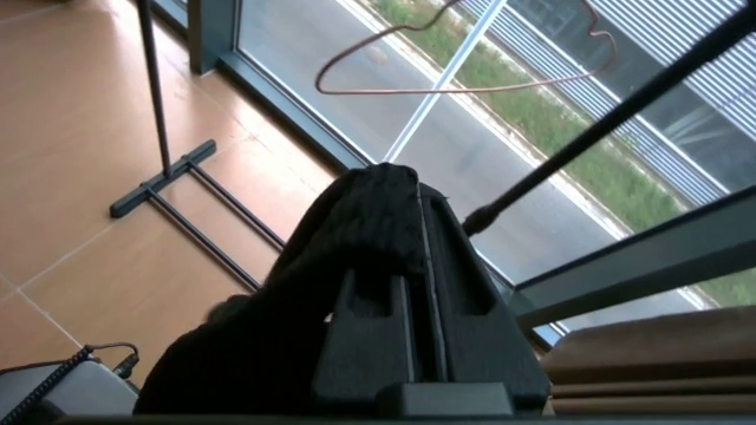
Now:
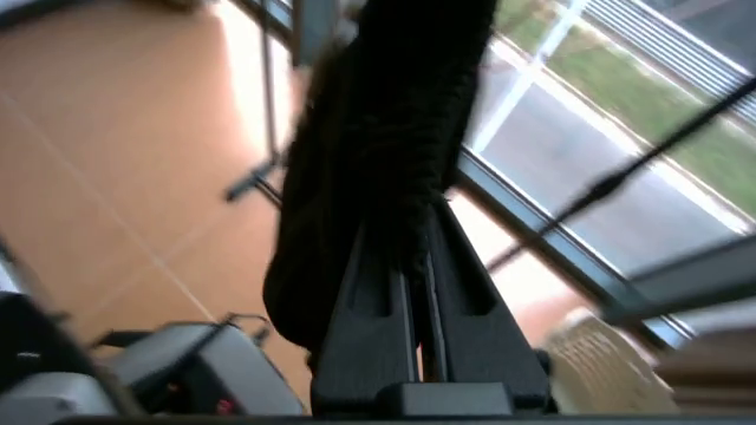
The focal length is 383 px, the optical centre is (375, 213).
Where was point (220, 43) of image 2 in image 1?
[105, 39]
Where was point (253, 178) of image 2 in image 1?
[144, 193]
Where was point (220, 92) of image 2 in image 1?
[104, 95]
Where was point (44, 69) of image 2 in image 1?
out of view
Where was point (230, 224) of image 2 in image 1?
[114, 246]
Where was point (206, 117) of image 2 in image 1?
[85, 123]
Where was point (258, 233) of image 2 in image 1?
[147, 254]
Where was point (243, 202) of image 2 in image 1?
[132, 219]
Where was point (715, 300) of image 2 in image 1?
[583, 309]
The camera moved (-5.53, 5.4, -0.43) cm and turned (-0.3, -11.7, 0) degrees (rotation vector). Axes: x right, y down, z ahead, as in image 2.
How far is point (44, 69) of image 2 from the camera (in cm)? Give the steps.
Same point in image 1: out of view, so can't triangulate
Depth ≈ 137.1 cm
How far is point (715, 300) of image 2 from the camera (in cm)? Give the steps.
Same point in image 1: (583, 309)
Lens distortion: small
Corrected for the turn = (583, 309) rotated by (0.3, 11.7, 0) degrees = (698, 321)
Parallax in y = 321 - 300 = 21 px
Pixels from centre = 321 - 213 = 108 px
Depth = (focal length · move down - pixels from centre · move ahead) / parallax = (383 · 5.4 - 108 · (-0.43)) / 21 = (2068.2 - (-46.44)) / 21 = 2114.64 / 21 = 100.7 cm
